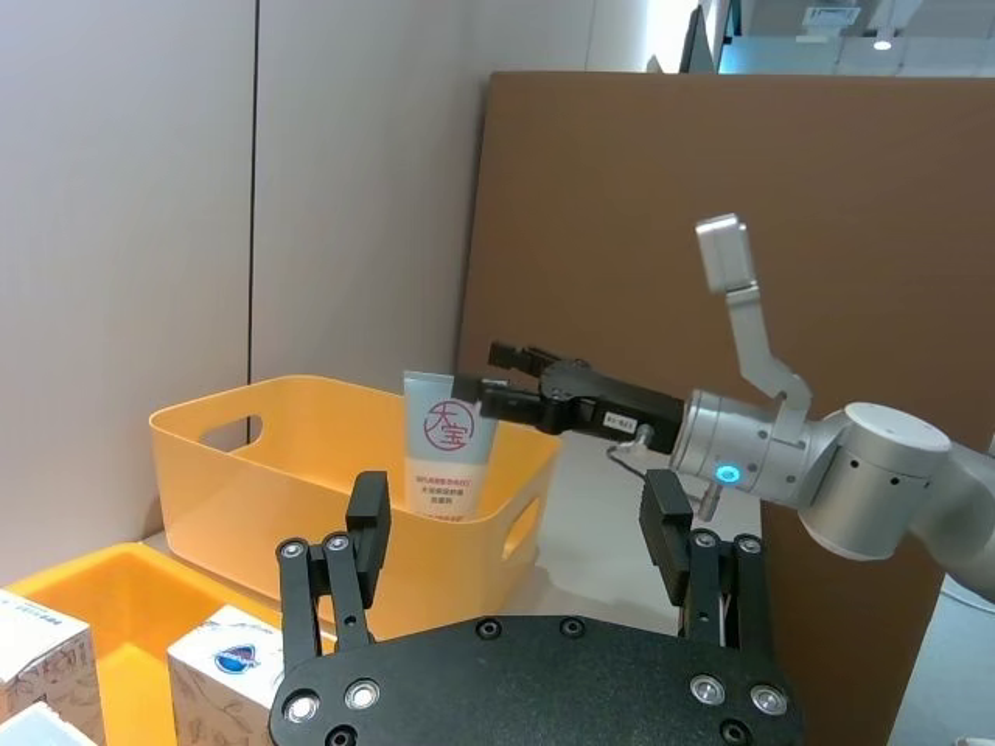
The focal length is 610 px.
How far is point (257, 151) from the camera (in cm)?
54.5
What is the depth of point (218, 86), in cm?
49.4
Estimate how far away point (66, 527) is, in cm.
45.2
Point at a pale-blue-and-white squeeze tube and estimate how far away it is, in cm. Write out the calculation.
Location: (451, 439)
Endpoints: (408, 446), (490, 446)
Apparent size = 490 - 408 = 82 px
Actual size: about 6.3 cm
Depth = focal length * actual size / apparent size = 610 * 6.3 / 82 = 46.9 cm
